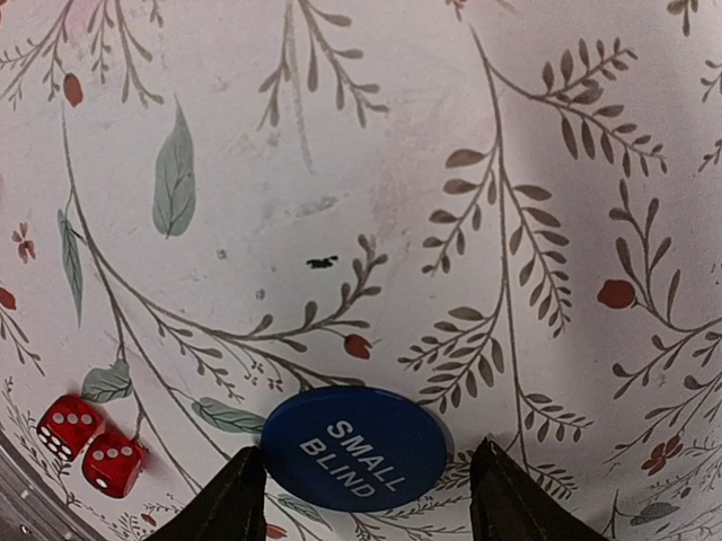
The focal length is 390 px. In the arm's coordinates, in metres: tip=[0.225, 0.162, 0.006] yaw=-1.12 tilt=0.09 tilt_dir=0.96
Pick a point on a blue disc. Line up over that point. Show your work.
Blue disc: pixel (357, 450)
Going straight down, the gripper lands at: (368, 464)
Offset right in the picture ≈ -0.003 m
Offset up in the picture ≈ 0.008 m
Picture right, in the arm's axes = (cos(yaw), sin(yaw)) = (cos(-1.12), sin(-1.12)) = (0.436, -0.900)
Picture up, in the arm's axes = (-sin(yaw), cos(yaw)) = (0.900, 0.436)
Move = offset right · picture right + offset up · picture up = -0.003 · (0.436, -0.900) + 0.008 · (0.900, 0.436) = (0.006, 0.006) m
Target = tip + move = (0.225, 0.162) + (0.006, 0.006) = (0.231, 0.168) m
Length of the move = √(0.006² + 0.006²) = 0.008 m
Lined up before moving (within 0.02 m)? 0.008 < 0.02, so yes
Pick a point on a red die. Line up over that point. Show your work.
Red die: pixel (71, 423)
Going straight down, the gripper lands at: (368, 464)
Offset right in the picture ≈ -0.088 m
Offset up in the picture ≈ 0.010 m
Picture right, in the arm's axes = (cos(yaw), sin(yaw)) = (cos(-1.12), sin(-1.12)) = (0.436, -0.900)
Picture up, in the arm's axes = (-sin(yaw), cos(yaw)) = (0.900, 0.436)
Move = offset right · picture right + offset up · picture up = -0.088 · (0.436, -0.900) + 0.010 · (0.900, 0.436) = (-0.029, 0.084) m
Target = tip + move = (0.225, 0.162) + (-0.029, 0.084) = (0.196, 0.246) m
Length of the move = √((-0.029)² + 0.084²) = 0.089 m
Lined up before moving (within 0.02 m)? 0.089 ≥ 0.02, so no
